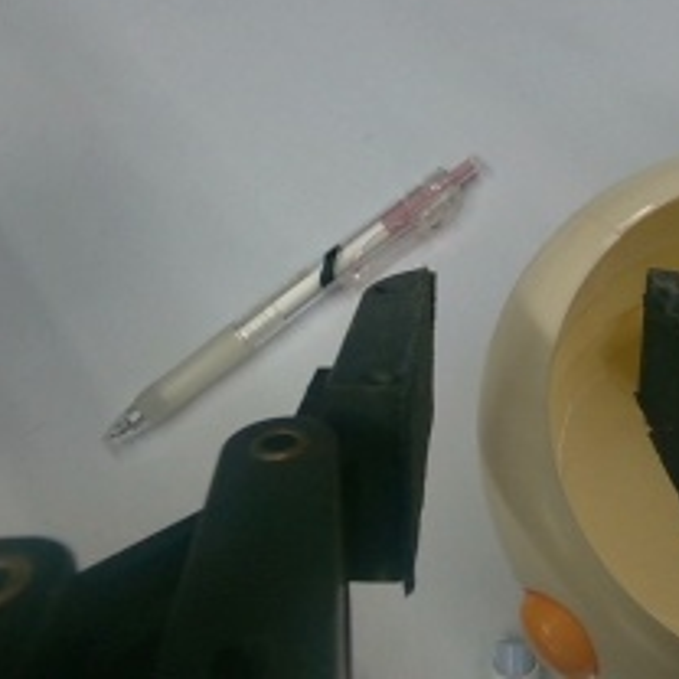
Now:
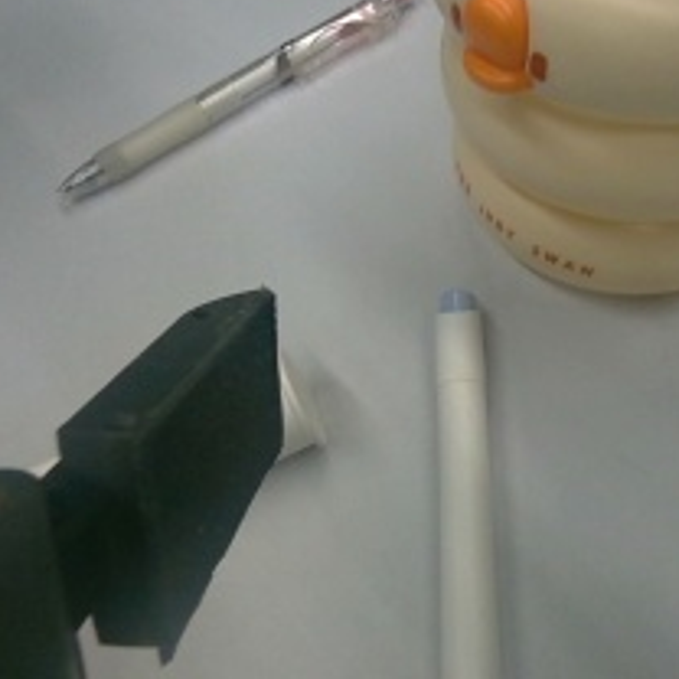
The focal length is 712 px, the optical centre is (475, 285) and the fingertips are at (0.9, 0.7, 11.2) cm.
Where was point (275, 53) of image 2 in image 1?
[319, 266]
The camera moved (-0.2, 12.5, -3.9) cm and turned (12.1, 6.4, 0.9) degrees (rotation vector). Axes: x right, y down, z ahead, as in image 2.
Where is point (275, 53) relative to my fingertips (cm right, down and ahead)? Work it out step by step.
Same point in image 1: (319, 266)
Lens distortion: small
Without the rotation = (319, 266) rotated by (-12.1, -6.4, -0.9) degrees = (230, 423)
Shift in y = 423 - 53 = 370 px
Pixels from centre = 423 - 285 = 138 px
Depth = (focal length * move down - pixels from centre * move ahead) / shift = (712 * 12.5 - 138 * (-3.9)) / 370 = (8900 - (-538.2)) / 370 = 9438.2 / 370 = 25.5 cm
Right of the camera = (x - centre x) * depth / focal length = (275 - 475) * 25.5 / 712 = -7.2 cm
Down from the camera = (y - centre y) * depth / focal length = (53 - 285) * 25.5 / 712 = -8.3 cm
Offset = (right, down, depth) - fingertips = (-7.2, -8.3, 25.5) - (0.9, 0.7, 11.2) = (-8.1, -9.0, 14.3) cm
Between the fingers? no
